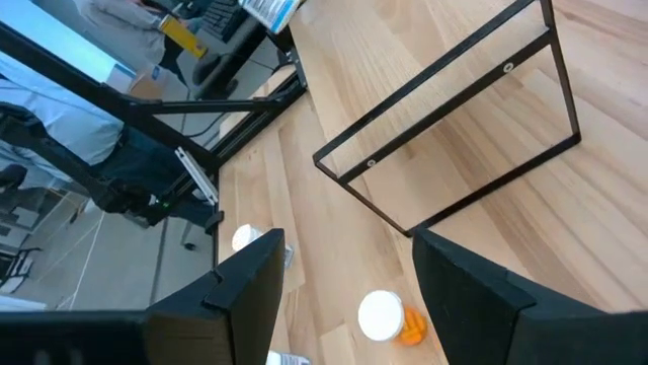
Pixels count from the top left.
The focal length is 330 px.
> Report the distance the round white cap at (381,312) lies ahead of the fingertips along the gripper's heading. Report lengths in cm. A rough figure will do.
Around 15 cm forward.
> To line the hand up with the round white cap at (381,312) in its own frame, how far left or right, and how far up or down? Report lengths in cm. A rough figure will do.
It's 4 cm right and 16 cm down.
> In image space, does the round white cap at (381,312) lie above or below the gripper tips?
The round white cap at (381,312) appears below the gripper tips in the photo.
